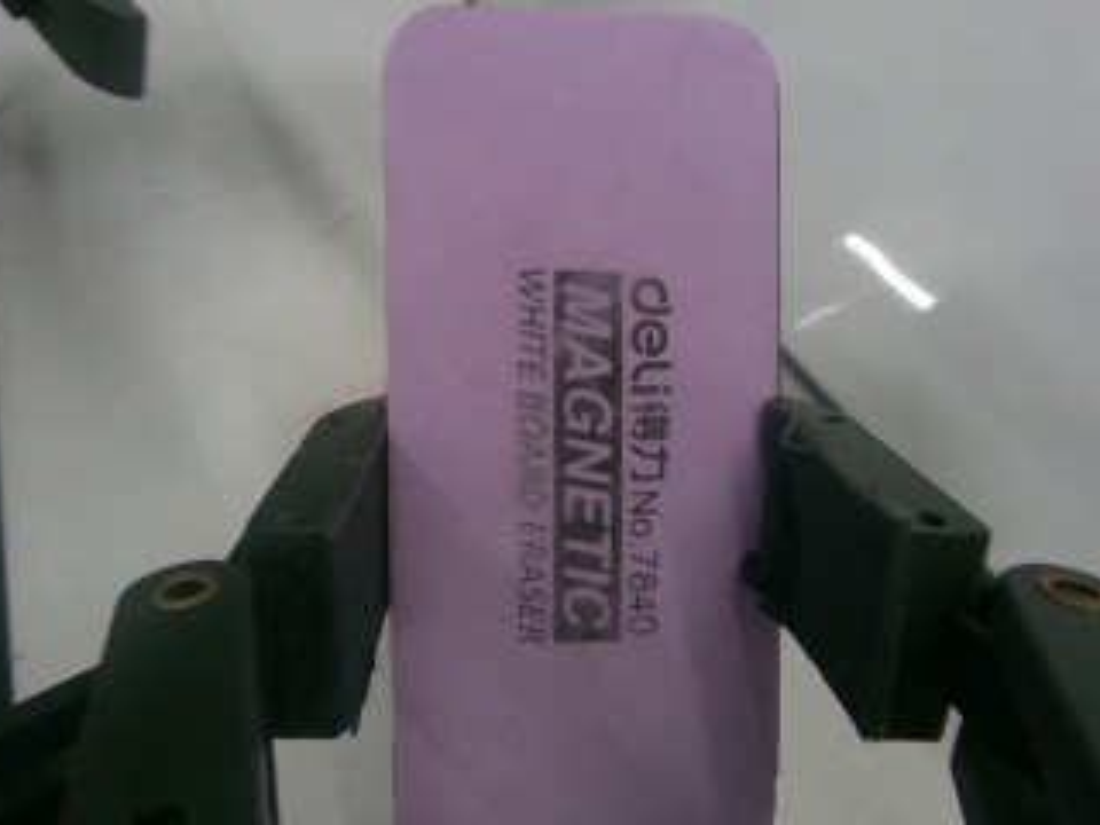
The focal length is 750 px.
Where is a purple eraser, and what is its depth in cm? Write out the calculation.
Location: (586, 194)
Endpoints: (390, 417), (754, 417)
Apparent size = 754 - 390 = 364 px
Real size ≈ 4.6 cm
Depth = focal length * real size / apparent size = 750 * 4.6 / 364 = 9.5 cm
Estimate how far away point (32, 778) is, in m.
0.06
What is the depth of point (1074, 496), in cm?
19.3
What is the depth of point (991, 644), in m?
0.07
